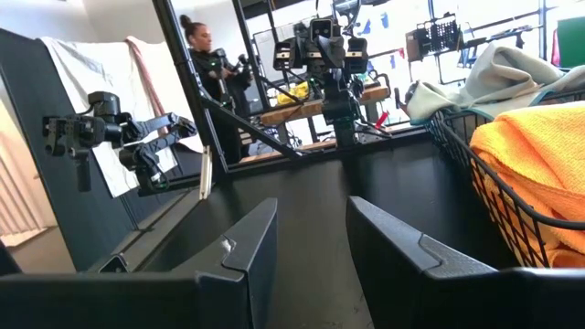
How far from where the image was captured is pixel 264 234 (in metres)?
0.075

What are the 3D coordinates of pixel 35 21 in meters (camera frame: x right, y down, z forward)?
(-2.047, -1.137, 2.353)

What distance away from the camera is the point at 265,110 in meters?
2.150

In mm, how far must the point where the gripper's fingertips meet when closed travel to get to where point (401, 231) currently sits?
37

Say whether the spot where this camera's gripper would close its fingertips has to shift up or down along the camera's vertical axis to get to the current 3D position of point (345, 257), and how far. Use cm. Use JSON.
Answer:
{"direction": "down", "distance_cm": 10.2}

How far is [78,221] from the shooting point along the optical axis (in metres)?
2.307

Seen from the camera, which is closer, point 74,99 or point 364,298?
point 364,298

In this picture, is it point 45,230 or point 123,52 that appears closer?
point 45,230

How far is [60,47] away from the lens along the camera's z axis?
230.4 centimetres

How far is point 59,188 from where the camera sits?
7.282 ft

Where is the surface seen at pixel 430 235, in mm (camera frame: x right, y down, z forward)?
(177, 91, 377)

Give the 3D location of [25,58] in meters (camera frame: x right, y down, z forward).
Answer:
(-1.853, -0.736, 2.049)

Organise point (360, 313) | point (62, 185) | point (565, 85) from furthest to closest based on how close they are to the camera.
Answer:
point (62, 185) → point (565, 85) → point (360, 313)

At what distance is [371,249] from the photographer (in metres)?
0.084

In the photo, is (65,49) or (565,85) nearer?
(565,85)

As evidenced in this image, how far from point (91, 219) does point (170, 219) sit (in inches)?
87.27

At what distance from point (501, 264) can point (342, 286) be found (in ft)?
0.542

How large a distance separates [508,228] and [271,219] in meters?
0.325

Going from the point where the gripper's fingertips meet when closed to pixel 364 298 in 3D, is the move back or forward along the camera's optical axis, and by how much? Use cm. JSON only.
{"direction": "forward", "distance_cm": 20.3}

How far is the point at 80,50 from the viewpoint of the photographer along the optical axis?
2.451 m

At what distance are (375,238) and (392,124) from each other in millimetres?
764

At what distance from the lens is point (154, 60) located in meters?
3.116

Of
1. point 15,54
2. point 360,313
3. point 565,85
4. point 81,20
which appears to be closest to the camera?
point 360,313

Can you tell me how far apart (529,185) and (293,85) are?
2.027 m

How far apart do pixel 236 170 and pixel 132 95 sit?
2529 mm

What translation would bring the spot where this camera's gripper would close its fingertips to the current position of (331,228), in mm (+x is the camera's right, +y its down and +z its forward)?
(50, 80, 349)

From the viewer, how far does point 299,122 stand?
83.06 inches
